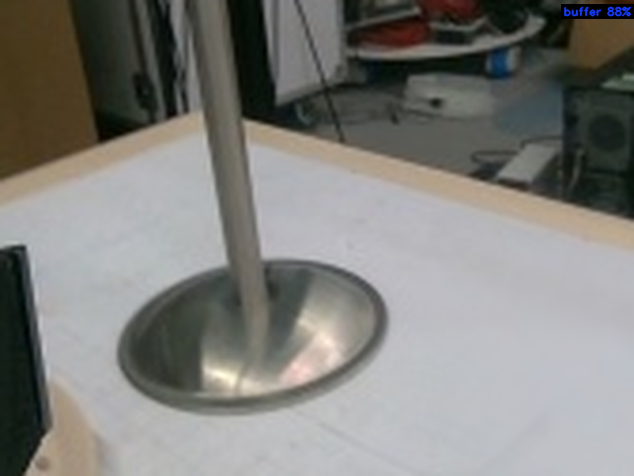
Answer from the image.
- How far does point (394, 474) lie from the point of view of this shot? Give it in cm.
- 34.2 centimeters
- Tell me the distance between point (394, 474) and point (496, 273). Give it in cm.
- 17.5 centimeters
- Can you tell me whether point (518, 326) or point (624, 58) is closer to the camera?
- point (518, 326)
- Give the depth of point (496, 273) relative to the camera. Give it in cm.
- 48.1 centimeters
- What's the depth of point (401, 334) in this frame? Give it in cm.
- 43.5 centimeters
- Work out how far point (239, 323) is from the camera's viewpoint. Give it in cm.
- 45.2 centimeters
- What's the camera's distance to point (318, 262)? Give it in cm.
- 50.9 centimeters
